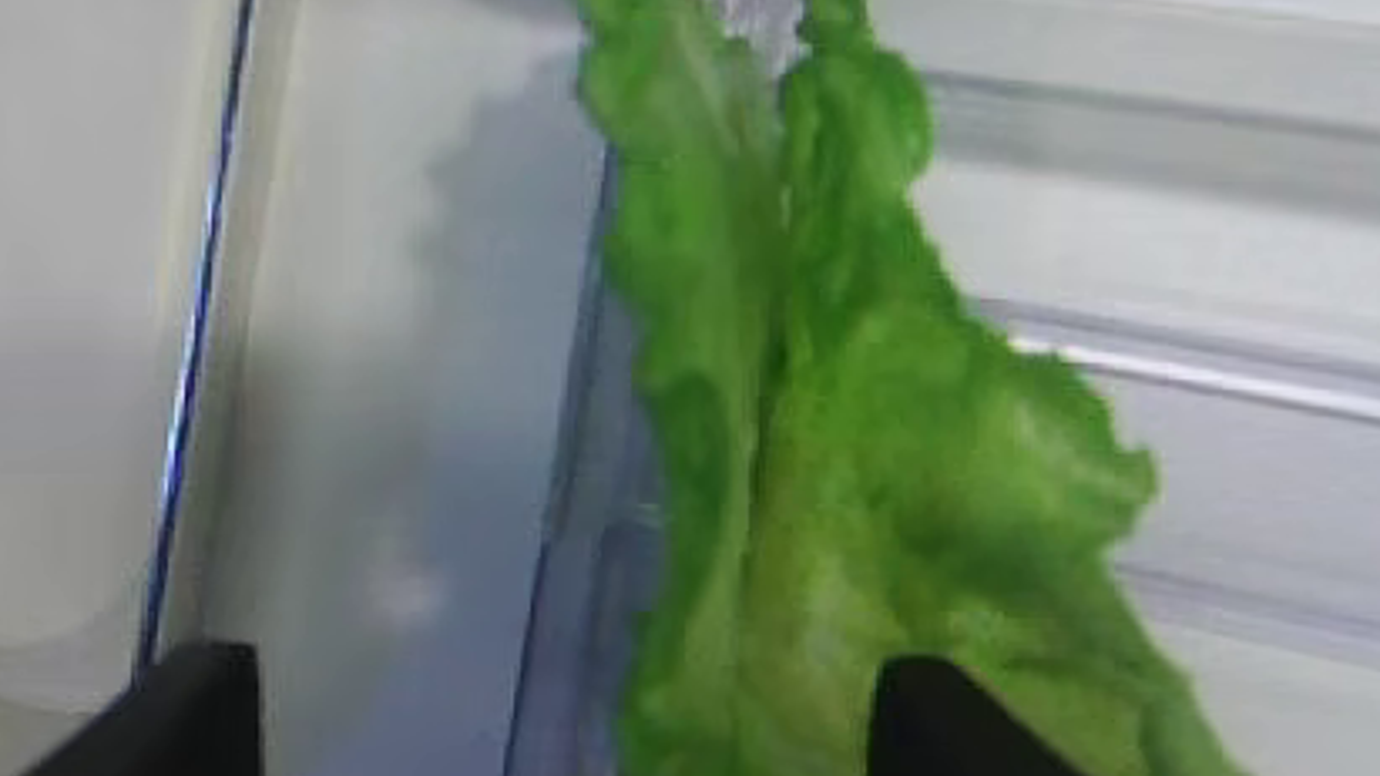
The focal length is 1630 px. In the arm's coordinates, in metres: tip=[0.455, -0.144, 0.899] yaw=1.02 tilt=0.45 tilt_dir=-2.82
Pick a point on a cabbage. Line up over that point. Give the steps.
Cabbage: pixel (978, 519)
Where the gripper would land: (829, 535)
Error right in the image ≈ 0.028 m
Error up in the image ≈ 0.017 m
Image right, in the arm's axes = (cos(yaw), sin(yaw)) = (cos(1.02), sin(1.02)) = (0.523, 0.852)
Image up, in the arm's axes = (-sin(yaw), cos(yaw)) = (-0.852, 0.523)
Move = error right × image right + error up × image up = 0.028 × (0.523, 0.852) + 0.017 × (-0.852, 0.523) = (0.000, 0.033) m
Goal = tip + move = (0.455, -0.144) + (0.000, 0.033) = (0.455, -0.111) m
Distance to move = √(0.000² + 0.033²) = 0.033 m
Lined up before the move (within 0.02 m)? 0.033 ≥ 0.02, so no
